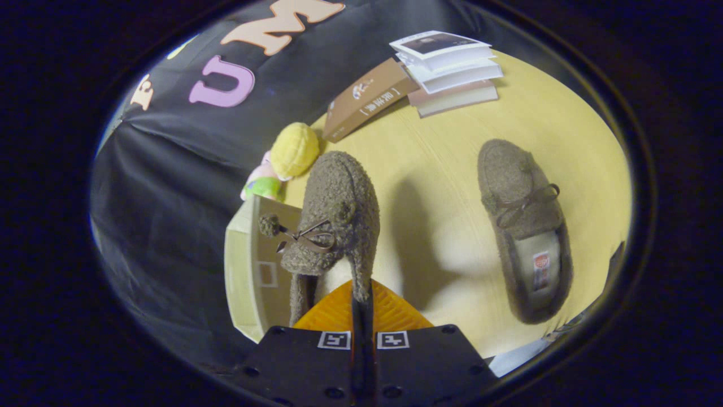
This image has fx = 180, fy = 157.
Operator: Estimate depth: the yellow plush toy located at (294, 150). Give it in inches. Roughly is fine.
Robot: 16 inches
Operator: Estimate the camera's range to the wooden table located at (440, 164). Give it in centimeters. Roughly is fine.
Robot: 26 centimeters
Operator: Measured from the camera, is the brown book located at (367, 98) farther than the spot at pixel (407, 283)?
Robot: Yes
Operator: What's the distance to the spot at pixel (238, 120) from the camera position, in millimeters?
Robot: 599 millimeters
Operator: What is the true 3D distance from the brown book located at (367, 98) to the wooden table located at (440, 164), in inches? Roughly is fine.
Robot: 9 inches
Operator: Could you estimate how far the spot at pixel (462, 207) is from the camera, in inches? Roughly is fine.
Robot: 9 inches
